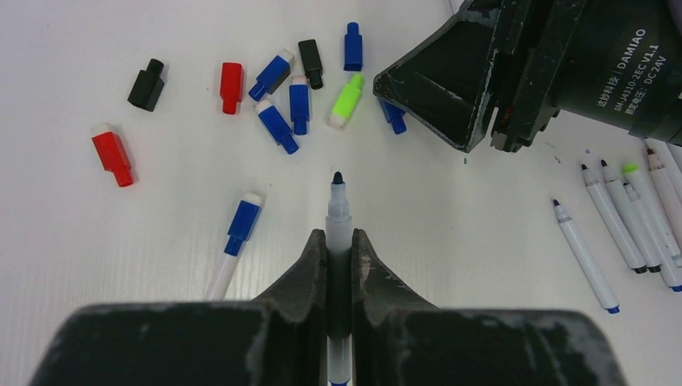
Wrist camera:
What's the distance from my viewpoint to the spot at column 112, row 59? No need to be exact.
Answer: Approx. 9 in.
Say the depth of the spot at column 425, row 166. No need to be exact.
Answer: Approx. 10 in.
Please report the distance between the lens and the spot at column 462, row 215. No need to be exact.
Answer: Approx. 10 in.
Is the spot at column 551, row 126 nearer to the point the photo was taken from than the spot at column 137, row 92? Answer yes or no.
Answer: No.
I'd like the distance from the camera to the spot at column 652, row 252. No need to be exact.
Answer: Approx. 10 in.
What's the camera depth reading for the spot at column 593, row 297? No need to be exact.
Answer: Approx. 10 in.
Kindly provide the distance between the spot at column 593, row 297 and the spot at column 462, row 215. No need to be exact.
Answer: Approx. 4 in.
